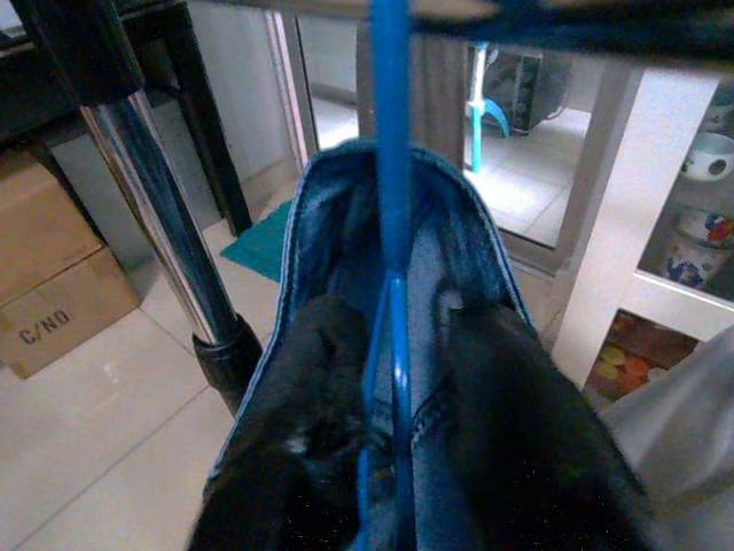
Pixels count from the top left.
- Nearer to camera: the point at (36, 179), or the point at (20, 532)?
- The point at (20, 532)
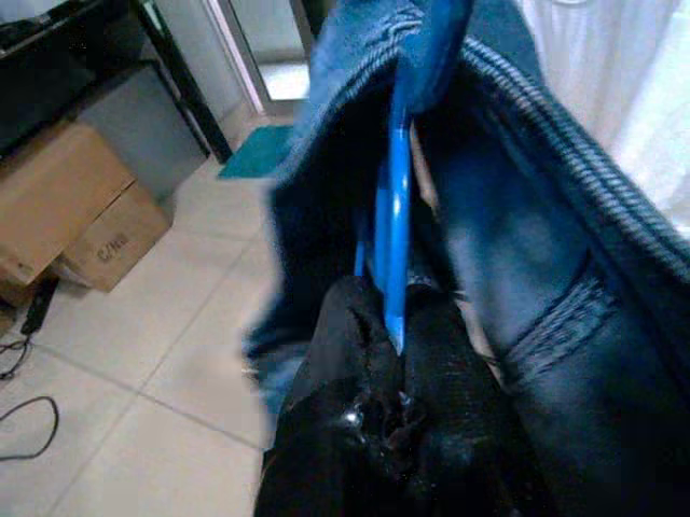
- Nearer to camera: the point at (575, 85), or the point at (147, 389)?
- The point at (575, 85)
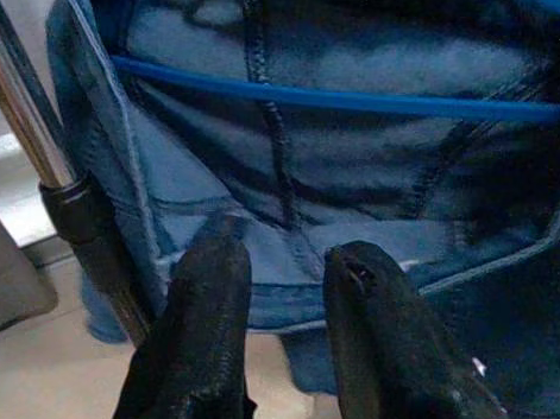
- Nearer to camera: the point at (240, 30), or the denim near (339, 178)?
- The point at (240, 30)
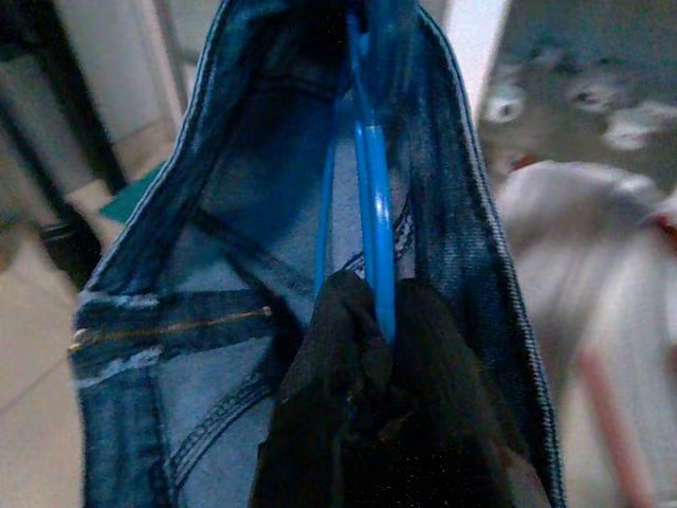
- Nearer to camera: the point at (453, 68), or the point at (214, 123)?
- The point at (453, 68)
